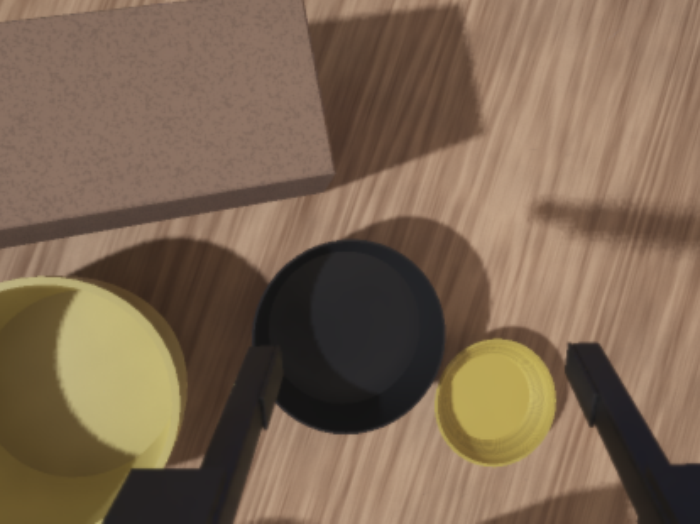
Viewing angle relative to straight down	6°
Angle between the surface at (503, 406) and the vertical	90°
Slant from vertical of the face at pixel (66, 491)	12°
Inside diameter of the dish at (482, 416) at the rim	60 millimeters
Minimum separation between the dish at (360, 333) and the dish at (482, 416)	12 millimeters
